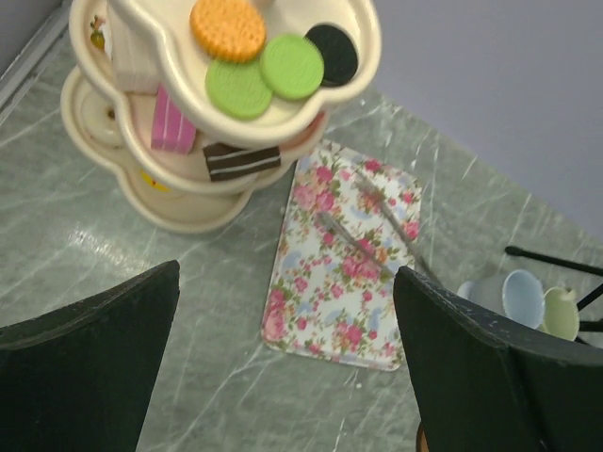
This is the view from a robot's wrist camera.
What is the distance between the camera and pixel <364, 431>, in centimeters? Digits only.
48.5
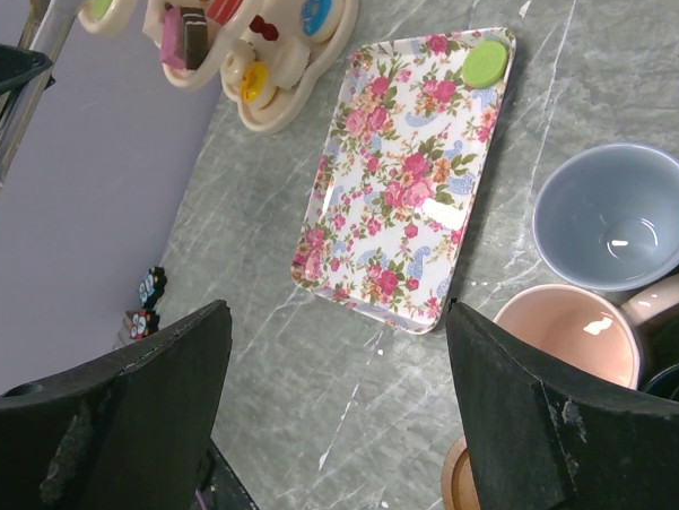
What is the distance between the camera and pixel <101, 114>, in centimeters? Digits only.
70.8
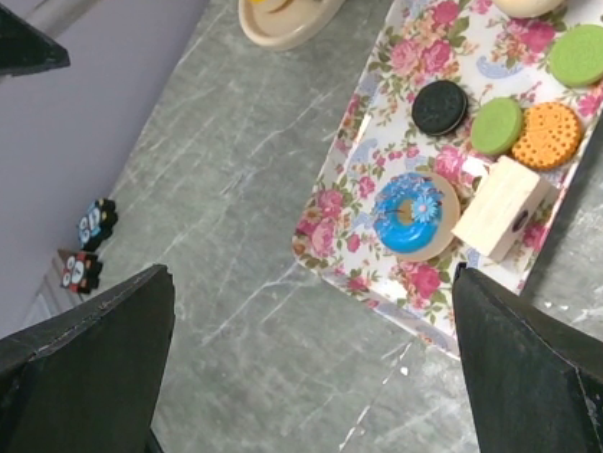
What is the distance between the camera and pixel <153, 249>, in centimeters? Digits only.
70.0
